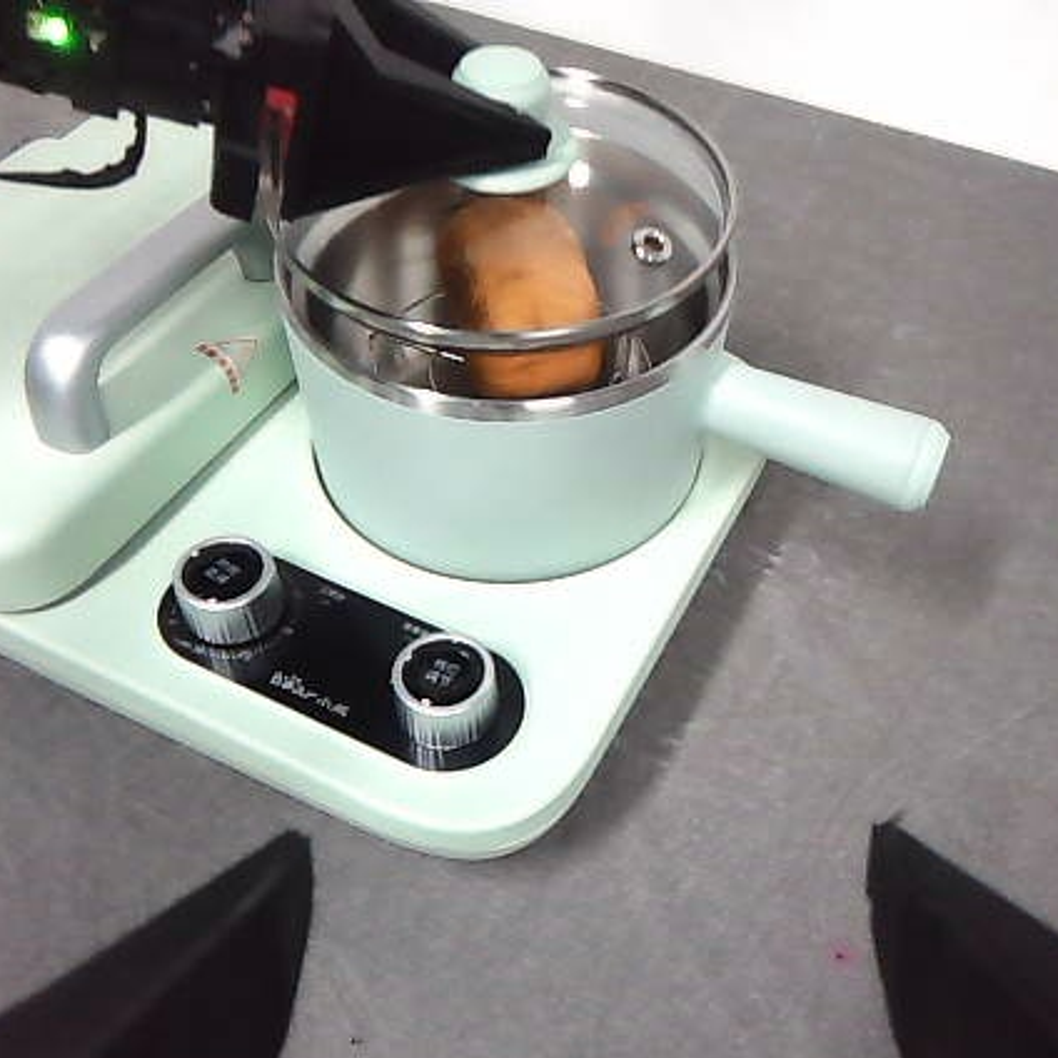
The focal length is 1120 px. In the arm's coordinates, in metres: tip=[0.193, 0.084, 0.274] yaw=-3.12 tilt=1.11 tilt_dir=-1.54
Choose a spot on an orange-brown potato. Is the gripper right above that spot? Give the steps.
Orange-brown potato: at (522, 288)
Going straight down, the gripper lands: below the picture
Offset right in the picture ≈ -0.024 m
Offset up in the picture ≈ 0.256 m
Picture right, in the arm's axes = (cos(yaw), sin(yaw)) = (cos(-3.12), sin(-3.12)) = (-1.000, -0.022)
Picture up, in the arm's axes = (-sin(yaw), cos(yaw)) = (0.022, -1.000)
Move = offset right * picture right + offset up * picture up = -0.024 * (-1.000, -0.022) + 0.256 * (0.022, -1.000) = (0.030, -0.255) m
Target = tip + move = (0.193, 0.084) + (0.030, -0.255) = (0.223, -0.171) m
Length of the move = sqrt(0.030^2 + (-0.255)^2) = 0.257 m
Lined up (within 0.02 m)? 0.257 >= 0.02, so no
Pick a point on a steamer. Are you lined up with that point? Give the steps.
Steamer: at (495, 462)
Going straight down, the gripper lands: below the picture
Offset right in the picture ≈ -0.033 m
Offset up in the picture ≈ 0.209 m
Picture right, in the arm's axes = (cos(yaw), sin(yaw)) = (cos(-3.12), sin(-3.12)) = (-1.000, -0.022)
Picture up, in the arm's axes = (-sin(yaw), cos(yaw)) = (0.022, -1.000)
Move = offset right * picture right + offset up * picture up = -0.033 * (-1.000, -0.022) + 0.209 * (0.022, -1.000) = (0.038, -0.208) m
Target = tip + move = (0.193, 0.084) + (0.038, -0.208) = (0.231, -0.124) m
Length of the move = sqrt(0.038^2 + (-0.208)^2) = 0.211 m
Lined up (within 0.02 m)? 0.211 >= 0.02, so no
